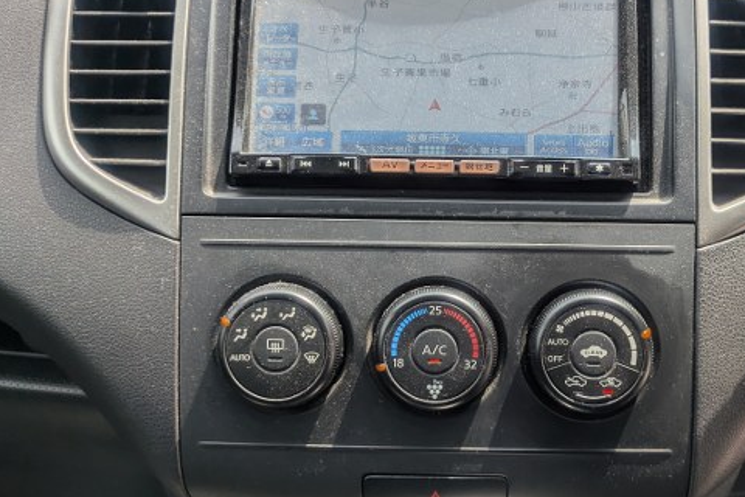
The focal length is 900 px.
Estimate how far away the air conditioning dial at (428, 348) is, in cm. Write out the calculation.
Opposite edges: (435, 285), (435, 412)
Physical size ≈ 5.2 cm
Size in pixels = 412 − 285 = 127 px
Distance from the camera = focal length × physical size / size in pixels = 900 × 5.2 / 127 = 36.9 cm
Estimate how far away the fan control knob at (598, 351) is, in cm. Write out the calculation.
Opposite edges: (590, 287), (590, 416)
Physical size ≈ 5.3 cm
Size in pixels = 416 − 287 = 129 px
Distance from the camera = focal length × physical size / size in pixels = 900 × 5.3 / 129 = 37.0 cm
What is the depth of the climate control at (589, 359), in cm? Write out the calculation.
Opposite edges: (589, 287), (589, 416)
Physical size ≈ 5.3 cm
Size in pixels = 416 − 287 = 129 px
Distance from the camera = focal length × physical size / size in pixels = 900 × 5.3 / 129 = 37.0 cm
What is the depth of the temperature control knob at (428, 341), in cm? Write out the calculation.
Opposite edges: (436, 285), (436, 412)
Physical size ≈ 5.2 cm
Size in pixels = 412 − 285 = 127 px
Distance from the camera = focal length × physical size / size in pixels = 900 × 5.2 / 127 = 36.9 cm
